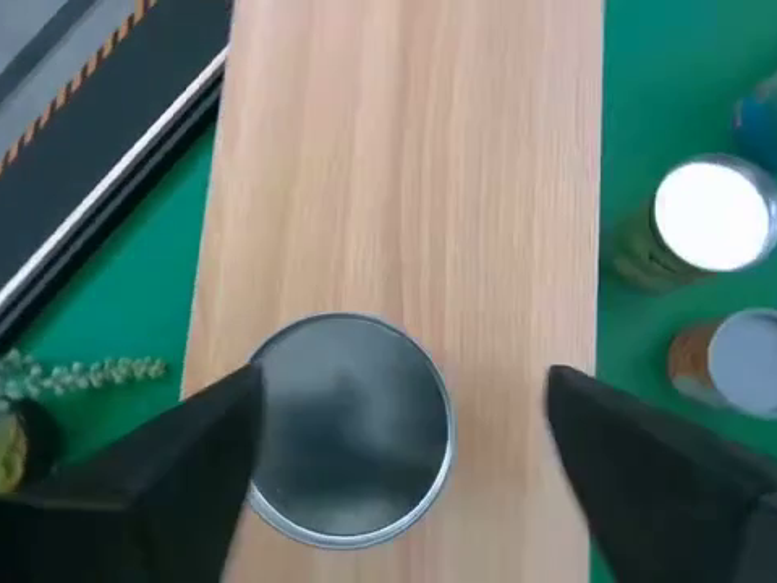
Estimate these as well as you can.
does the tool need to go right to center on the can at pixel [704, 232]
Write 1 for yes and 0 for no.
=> 1
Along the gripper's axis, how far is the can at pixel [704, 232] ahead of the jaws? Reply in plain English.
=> The gripper's remaining advance to be level with the can at pixel [704, 232] is 192 mm.
